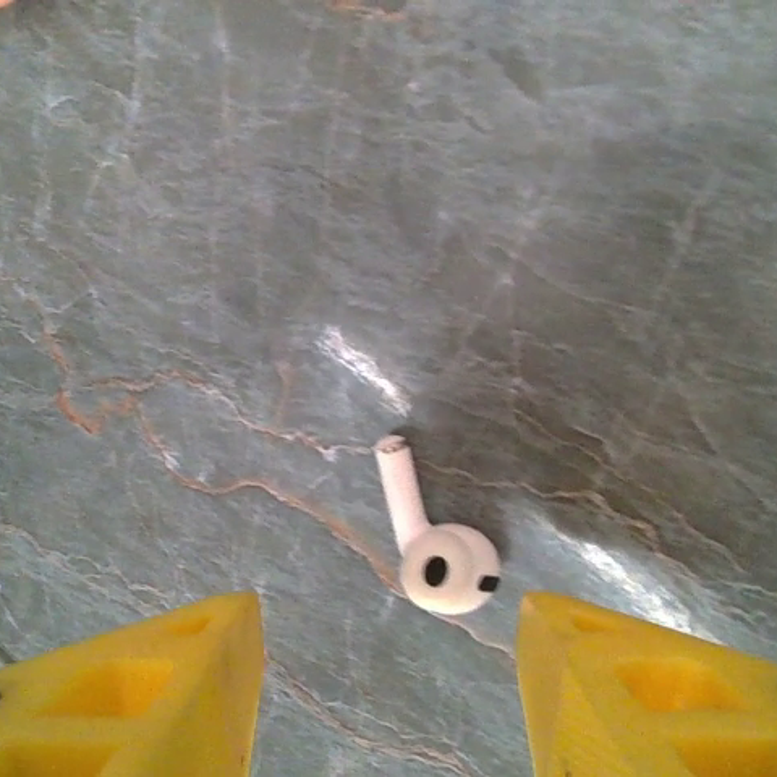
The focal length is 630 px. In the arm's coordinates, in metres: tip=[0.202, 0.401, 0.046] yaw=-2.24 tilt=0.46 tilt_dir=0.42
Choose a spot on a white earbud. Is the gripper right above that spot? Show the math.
White earbud: at (441, 559)
Where the gripper would land: (435, 556)
Gap right in the image ≈ 0.001 m
Gap up in the image ≈ -0.001 m
Image right, in the arm's axes = (cos(yaw), sin(yaw)) = (cos(-2.24), sin(-2.24)) = (-0.620, -0.784)
Image up, in the arm's axes = (-sin(yaw), cos(yaw)) = (0.784, -0.620)
Move = gap right * image right + gap up * image up = 0.001 * (-0.620, -0.784) + (-0.001) * (0.784, -0.620) = (-0.001, 0.000) m
Goal = tip + move = (0.202, 0.401) + (-0.001, 0.000) = (0.201, 0.401) m
Length of the move = sqrt((-0.001)^2 + 0.000^2) = 0.001 m
Lined up (within 0.02 m)? 0.001 < 0.02, so yes
